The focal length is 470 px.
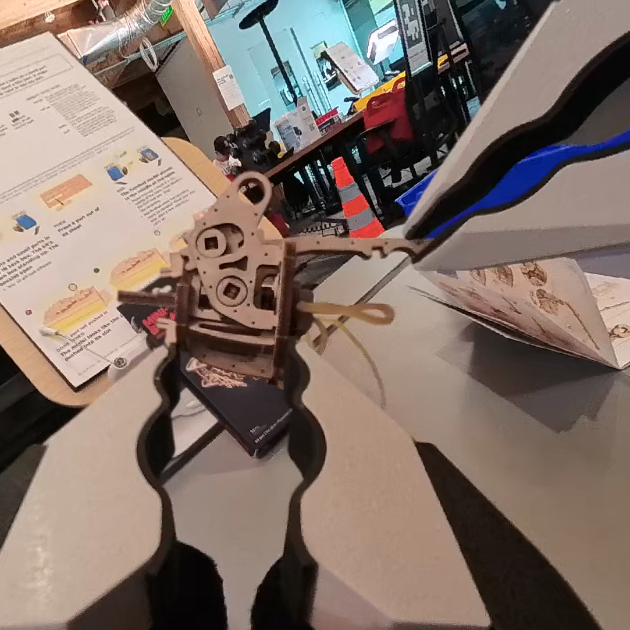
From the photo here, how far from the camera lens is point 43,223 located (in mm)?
509

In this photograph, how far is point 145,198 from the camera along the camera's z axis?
569mm

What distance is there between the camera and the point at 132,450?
0.09 m

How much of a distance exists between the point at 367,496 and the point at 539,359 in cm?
35.0

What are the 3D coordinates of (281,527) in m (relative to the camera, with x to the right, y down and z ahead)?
(-0.027, 0.161, 0.330)

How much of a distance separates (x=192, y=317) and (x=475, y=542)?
0.317 ft

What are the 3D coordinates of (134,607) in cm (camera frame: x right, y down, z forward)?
(-2.6, 4.2, 5.8)

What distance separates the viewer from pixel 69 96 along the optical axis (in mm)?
609

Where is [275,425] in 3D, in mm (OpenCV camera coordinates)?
(-41, 107, 433)

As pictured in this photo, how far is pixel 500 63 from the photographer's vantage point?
3287 mm

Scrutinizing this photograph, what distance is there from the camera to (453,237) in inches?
6.00

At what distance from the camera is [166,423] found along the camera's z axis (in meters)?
0.10

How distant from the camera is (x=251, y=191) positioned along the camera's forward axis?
214 mm

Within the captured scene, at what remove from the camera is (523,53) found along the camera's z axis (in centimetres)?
14.2
